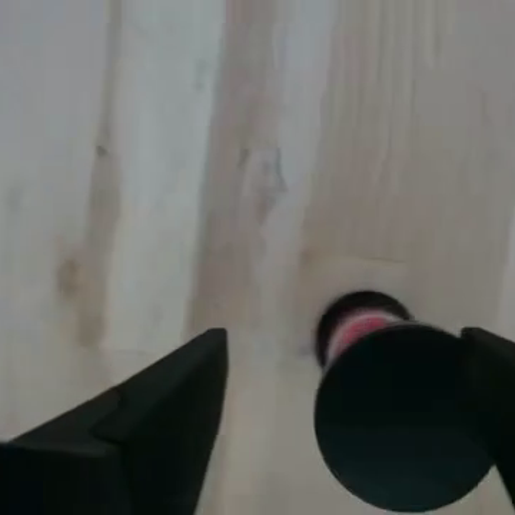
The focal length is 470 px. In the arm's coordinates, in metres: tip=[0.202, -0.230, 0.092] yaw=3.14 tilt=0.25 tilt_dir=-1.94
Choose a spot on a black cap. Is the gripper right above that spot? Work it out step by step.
Black cap: pixel (399, 418)
Going straight down, the gripper lands at: (341, 343)
Gap right in the image ≈ 0.013 m
Gap up in the image ≈ -0.018 m
Image right, in the arm's axes = (cos(yaw), sin(yaw)) = (cos(3.14), sin(3.14)) = (-1.000, 0.002)
Image up, in the arm's axes = (-sin(yaw), cos(yaw)) = (-0.002, -1.000)
Move = gap right × image right + gap up × image up = 0.013 × (-1.000, 0.002) + (-0.018) × (-0.002, -1.000) = (-0.013, 0.018) m
Target = tip + move = (0.202, -0.230) + (-0.013, 0.018) = (0.189, -0.212) m
Length of the move = √((-0.013)² + 0.018²) = 0.022 m
Lined up (within 0.02 m)? 0.022 ≥ 0.02, so no
